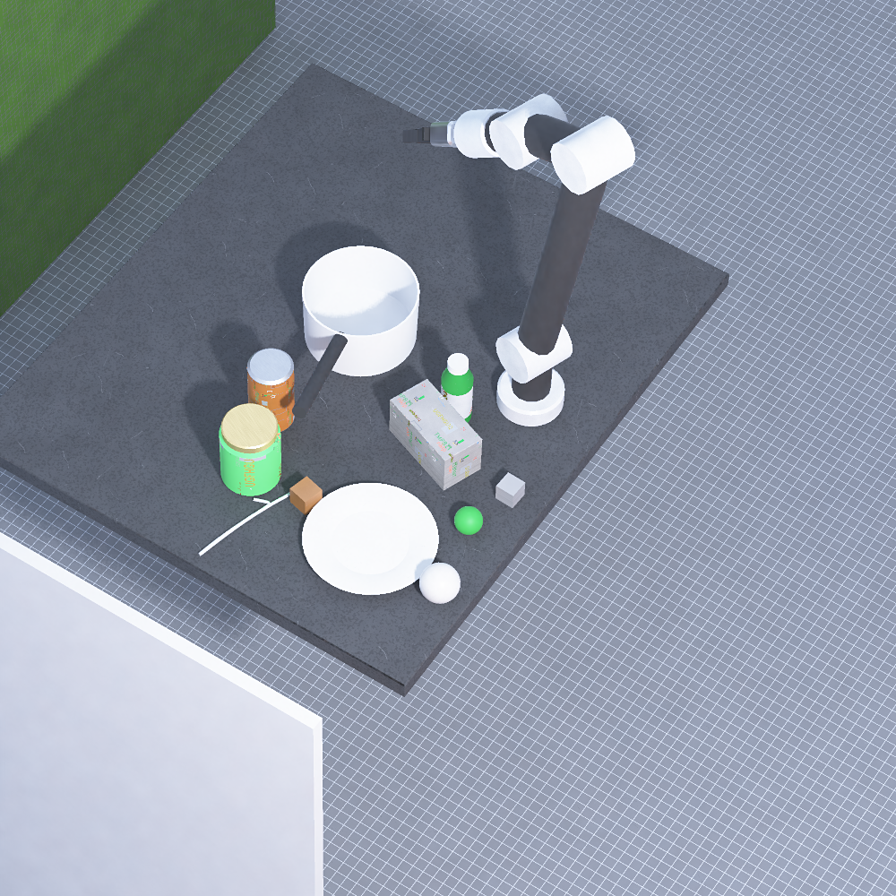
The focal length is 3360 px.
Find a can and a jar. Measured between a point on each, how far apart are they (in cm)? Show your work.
Can: pixel (272, 383), depth ≈ 471.5 cm
Jar: pixel (250, 450), depth ≈ 465.6 cm
Gap across the image ≈ 9.7 cm
Depth gap = 471.5 - 465.6 = 5.9 cm
Total distance = sqrt(gap across the image^2 + depth gap^2) = sqrt(9.7^2 + 5.9^2) = 11.4 cm
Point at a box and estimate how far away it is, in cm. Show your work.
Pixel: (435, 434)
Edges: (400, 394), (471, 474)
Size in the image = sqrt((471 - 400)^2 + (474 - 394)^2) = 107 px
Real size ≈ 15.1 cm
Depth = focal length * real size / size in the image = 3360 * 15.1 / 107 = 474.2 cm
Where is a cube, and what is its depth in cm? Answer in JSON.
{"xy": [305, 495], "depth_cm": 470.9}
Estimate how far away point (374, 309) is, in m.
4.946
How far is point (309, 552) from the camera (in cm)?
467.4
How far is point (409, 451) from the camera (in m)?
4.793
